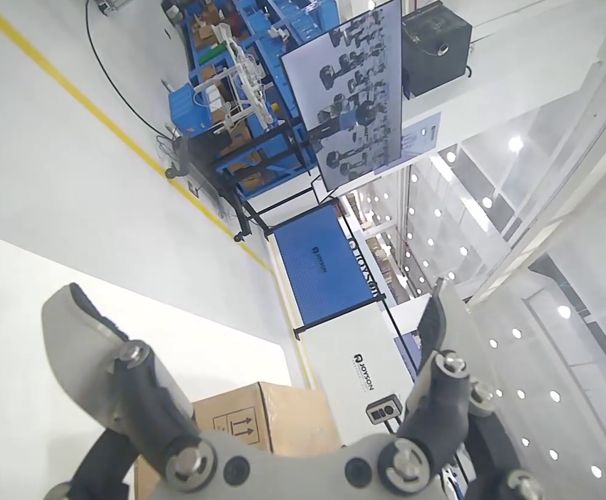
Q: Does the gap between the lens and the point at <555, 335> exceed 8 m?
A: nope
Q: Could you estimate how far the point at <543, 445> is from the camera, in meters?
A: 5.330 m
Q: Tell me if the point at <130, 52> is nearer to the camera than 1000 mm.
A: nope
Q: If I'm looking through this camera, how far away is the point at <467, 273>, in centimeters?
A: 593.6 cm
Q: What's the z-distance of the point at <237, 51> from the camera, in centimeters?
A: 260.6 cm
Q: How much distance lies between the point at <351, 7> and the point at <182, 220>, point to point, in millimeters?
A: 4839 mm
